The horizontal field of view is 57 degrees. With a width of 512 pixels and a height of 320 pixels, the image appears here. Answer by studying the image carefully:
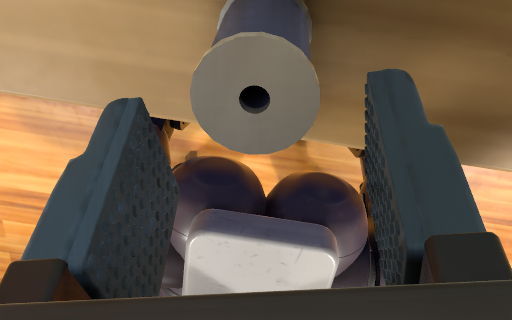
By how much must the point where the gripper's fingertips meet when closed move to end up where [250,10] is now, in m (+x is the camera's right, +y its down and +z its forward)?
(-0.003, -0.036, 0.002)

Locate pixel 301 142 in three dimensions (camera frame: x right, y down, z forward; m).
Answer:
(0.113, -0.043, 1.163)

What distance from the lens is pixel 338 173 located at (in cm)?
120.6

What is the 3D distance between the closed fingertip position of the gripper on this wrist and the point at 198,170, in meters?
0.499

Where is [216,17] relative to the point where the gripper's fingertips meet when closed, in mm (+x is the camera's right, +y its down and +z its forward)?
(-15, -44, 32)

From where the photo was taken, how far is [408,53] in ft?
0.545

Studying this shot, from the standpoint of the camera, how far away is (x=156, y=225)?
12.4 centimetres

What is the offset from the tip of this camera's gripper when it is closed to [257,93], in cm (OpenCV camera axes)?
(-0.1, -1.3, -0.1)

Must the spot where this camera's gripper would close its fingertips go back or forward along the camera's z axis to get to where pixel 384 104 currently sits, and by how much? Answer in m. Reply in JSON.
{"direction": "back", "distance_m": 0.027}

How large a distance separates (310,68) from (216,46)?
0.023 m

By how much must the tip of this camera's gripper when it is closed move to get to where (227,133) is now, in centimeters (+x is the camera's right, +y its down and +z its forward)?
(-0.9, -0.1, -0.7)

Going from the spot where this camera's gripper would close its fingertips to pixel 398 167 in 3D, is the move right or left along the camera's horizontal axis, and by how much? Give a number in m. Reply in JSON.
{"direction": "right", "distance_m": 0.026}

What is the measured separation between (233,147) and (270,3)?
0.046m

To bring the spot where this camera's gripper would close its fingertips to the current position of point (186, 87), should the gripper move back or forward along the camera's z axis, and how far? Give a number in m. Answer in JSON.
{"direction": "forward", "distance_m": 0.048}

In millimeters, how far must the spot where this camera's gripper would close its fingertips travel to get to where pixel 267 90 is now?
19

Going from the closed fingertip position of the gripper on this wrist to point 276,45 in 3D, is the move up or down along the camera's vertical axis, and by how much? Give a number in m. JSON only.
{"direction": "up", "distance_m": 0.021}

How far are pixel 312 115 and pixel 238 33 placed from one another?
0.090 ft

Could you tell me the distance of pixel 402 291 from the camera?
64 mm

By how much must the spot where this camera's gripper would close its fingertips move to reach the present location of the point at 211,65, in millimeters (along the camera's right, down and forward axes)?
(-12, -17, -17)

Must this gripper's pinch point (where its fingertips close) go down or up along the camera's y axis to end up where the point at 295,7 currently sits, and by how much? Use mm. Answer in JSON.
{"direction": "up", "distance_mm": 43}
